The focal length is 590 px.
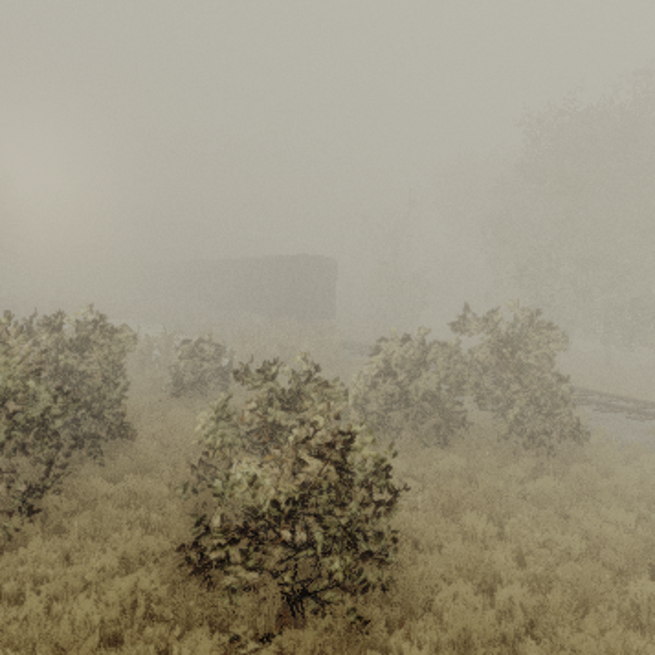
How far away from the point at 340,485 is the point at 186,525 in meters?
3.59

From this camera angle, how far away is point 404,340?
47.0 ft

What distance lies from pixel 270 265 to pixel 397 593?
3034 centimetres

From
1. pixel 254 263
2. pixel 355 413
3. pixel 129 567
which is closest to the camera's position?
pixel 129 567

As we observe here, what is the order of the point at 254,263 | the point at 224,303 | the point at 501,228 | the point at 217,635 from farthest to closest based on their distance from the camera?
the point at 224,303 → the point at 254,263 → the point at 501,228 → the point at 217,635

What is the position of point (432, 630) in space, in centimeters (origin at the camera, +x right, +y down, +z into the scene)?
(110, 309, 654)

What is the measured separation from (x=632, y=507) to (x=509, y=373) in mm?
3473

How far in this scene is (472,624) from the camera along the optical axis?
6586mm

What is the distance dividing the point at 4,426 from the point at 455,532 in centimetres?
669

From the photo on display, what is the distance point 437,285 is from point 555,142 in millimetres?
25874

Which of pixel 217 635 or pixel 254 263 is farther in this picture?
pixel 254 263

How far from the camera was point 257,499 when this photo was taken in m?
6.78

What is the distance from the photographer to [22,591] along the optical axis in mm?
7413

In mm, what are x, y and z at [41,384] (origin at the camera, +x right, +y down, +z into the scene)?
(-4509, 833, 9597)

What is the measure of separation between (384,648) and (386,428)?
8767mm

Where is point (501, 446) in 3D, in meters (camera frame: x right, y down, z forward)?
(4.09, 2.68, 14.05)

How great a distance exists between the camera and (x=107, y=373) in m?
12.4

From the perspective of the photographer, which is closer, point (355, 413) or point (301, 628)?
point (301, 628)

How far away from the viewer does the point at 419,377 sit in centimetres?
1376

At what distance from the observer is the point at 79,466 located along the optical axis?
11787mm

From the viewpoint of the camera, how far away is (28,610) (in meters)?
6.47

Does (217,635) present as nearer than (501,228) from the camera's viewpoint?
Yes
